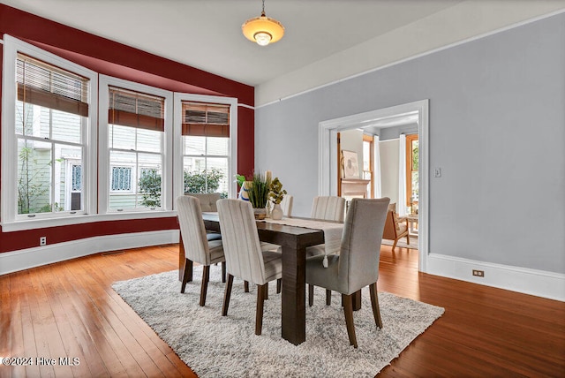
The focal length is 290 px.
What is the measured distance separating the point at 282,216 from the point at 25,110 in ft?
11.9

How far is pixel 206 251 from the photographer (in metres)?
2.67

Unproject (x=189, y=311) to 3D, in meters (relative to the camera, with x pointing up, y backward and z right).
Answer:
(-1.06, -2.51, -0.80)

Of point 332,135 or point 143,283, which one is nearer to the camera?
point 143,283

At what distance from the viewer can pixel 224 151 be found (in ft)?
19.6

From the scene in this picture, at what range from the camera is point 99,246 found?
15.4ft

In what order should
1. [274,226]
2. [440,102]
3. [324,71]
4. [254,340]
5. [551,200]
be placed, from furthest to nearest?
1. [324,71]
2. [440,102]
3. [551,200]
4. [274,226]
5. [254,340]

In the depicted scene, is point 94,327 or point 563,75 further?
point 563,75

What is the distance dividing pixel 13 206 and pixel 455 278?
17.9ft

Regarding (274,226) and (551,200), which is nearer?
(274,226)

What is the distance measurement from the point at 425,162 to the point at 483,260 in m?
1.29

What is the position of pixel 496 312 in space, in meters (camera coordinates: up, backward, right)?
(-1.06, -2.51, 1.85)

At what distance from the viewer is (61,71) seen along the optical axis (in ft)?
13.5

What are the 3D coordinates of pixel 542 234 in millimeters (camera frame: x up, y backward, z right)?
(-453, -2900, 2593)

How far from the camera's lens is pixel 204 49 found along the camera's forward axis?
456 cm

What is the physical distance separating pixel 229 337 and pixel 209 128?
452 centimetres

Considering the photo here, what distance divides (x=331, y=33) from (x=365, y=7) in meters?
0.66

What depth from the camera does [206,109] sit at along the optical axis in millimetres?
5820

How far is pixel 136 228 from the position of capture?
5.10 m

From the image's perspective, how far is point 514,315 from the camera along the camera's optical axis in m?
2.44

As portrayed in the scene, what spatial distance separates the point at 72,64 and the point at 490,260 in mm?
6029

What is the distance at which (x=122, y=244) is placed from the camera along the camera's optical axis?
4930mm

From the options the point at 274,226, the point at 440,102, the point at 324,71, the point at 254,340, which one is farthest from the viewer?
the point at 324,71
